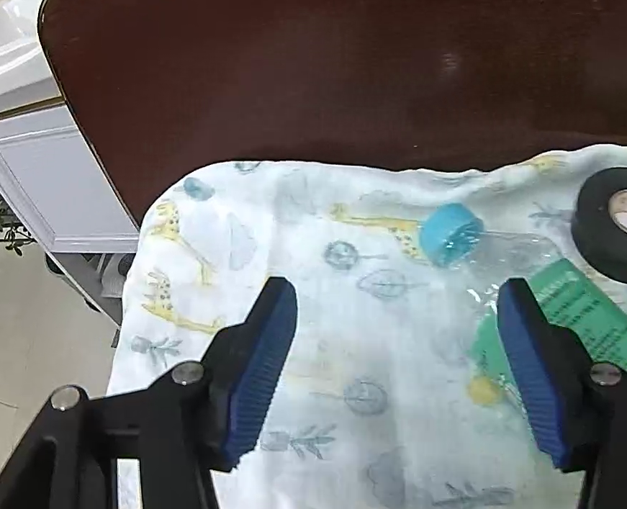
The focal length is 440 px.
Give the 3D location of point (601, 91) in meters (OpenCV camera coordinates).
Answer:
(0.155, -0.085, 0.189)

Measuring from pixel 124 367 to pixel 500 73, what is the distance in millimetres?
258

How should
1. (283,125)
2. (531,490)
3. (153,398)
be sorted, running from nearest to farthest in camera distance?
(153,398), (531,490), (283,125)

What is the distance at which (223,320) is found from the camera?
0.783 feet

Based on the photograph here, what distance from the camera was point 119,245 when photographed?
0.73m

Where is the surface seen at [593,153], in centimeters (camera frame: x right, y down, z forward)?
(16.1, -5.4, 21.3)

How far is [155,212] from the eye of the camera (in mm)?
285

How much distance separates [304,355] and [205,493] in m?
0.16

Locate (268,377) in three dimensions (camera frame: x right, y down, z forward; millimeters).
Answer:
(-11, 29, 100)

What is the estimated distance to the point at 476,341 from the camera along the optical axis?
0.663ft

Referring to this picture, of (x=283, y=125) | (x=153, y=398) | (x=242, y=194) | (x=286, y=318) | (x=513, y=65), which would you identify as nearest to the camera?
(x=153, y=398)

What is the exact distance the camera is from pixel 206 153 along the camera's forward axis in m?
0.25

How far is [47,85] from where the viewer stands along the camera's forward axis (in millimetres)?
459

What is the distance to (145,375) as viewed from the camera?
226mm

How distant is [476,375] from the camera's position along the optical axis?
0.19 metres

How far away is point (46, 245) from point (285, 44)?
0.76 metres

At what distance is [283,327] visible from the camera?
116 millimetres

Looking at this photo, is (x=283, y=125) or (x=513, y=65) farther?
(x=283, y=125)

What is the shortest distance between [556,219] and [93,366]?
1.08m

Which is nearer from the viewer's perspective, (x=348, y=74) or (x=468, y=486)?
(x=468, y=486)

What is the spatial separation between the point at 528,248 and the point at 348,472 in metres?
0.15

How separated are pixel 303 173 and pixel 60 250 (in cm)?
71.5

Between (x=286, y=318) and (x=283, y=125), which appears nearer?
(x=286, y=318)
